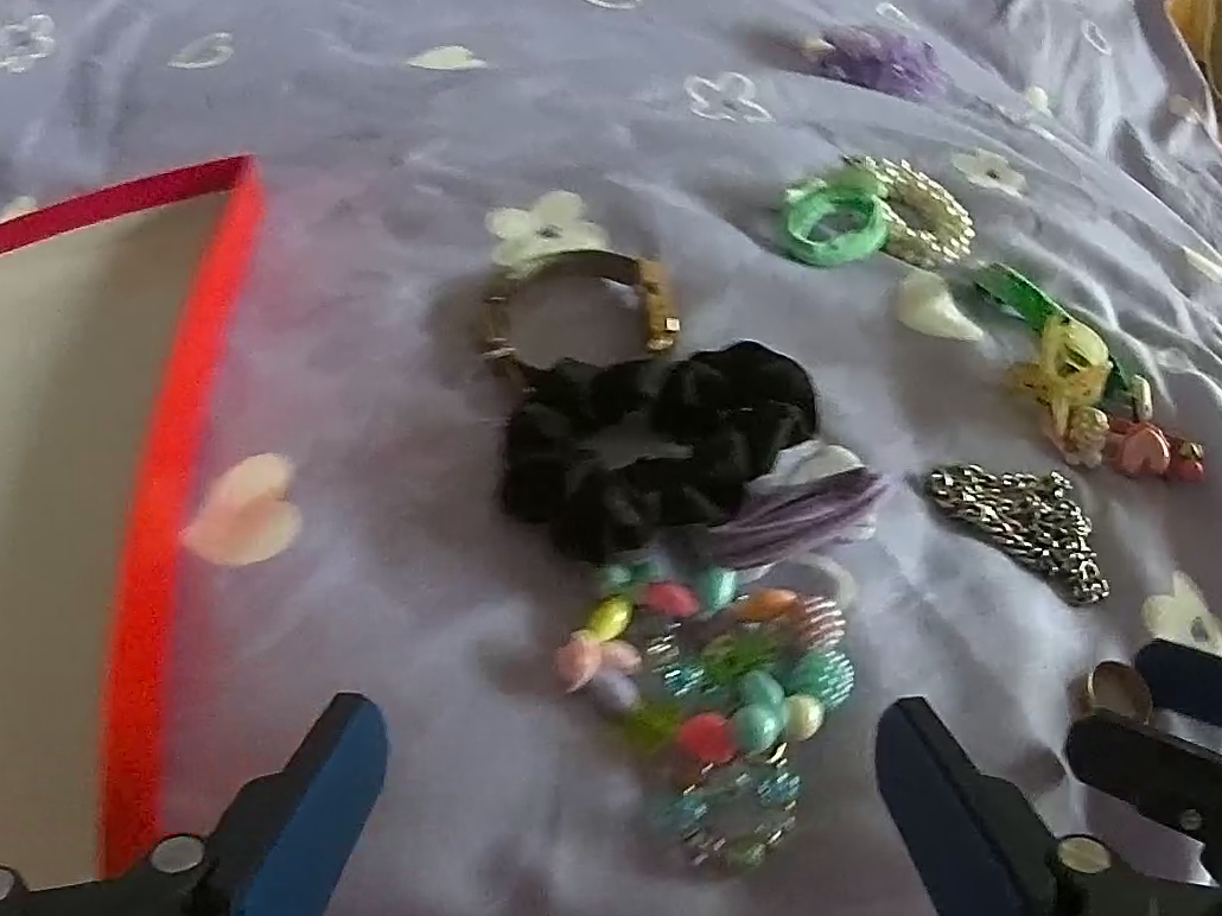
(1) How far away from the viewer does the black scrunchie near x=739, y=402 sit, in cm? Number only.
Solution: 19.0
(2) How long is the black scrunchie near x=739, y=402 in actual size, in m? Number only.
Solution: 0.079
